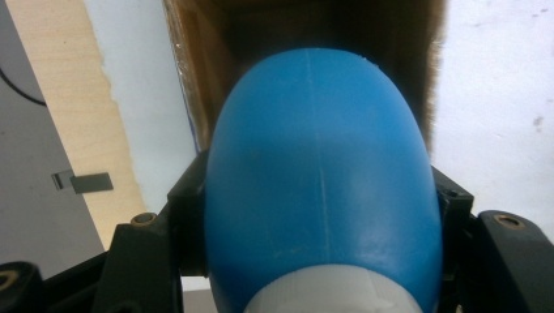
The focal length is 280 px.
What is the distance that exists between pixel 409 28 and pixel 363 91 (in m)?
0.065

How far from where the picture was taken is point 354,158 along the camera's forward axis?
68 millimetres

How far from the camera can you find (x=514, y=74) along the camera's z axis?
26.7cm

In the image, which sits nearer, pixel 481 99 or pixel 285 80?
pixel 285 80

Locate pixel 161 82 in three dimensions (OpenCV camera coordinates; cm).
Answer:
(-11.2, -7.2, 27.4)

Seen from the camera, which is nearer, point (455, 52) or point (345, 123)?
point (345, 123)

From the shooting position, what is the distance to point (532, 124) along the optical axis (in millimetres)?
283

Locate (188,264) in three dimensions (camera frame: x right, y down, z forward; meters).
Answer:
(-0.024, 0.030, 0.078)

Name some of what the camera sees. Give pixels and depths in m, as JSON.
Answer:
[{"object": "blue bottle", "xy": [320, 176], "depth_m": 0.066}]

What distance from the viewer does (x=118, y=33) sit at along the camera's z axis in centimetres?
25.9

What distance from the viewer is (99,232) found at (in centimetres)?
34.8

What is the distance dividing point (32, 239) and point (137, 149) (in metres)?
1.181

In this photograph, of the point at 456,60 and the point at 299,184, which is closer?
the point at 299,184

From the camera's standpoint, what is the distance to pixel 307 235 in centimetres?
6.2

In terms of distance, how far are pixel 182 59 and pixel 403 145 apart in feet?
0.270

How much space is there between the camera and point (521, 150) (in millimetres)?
291

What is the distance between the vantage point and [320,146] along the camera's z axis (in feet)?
0.225

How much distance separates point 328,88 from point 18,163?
1.302 metres
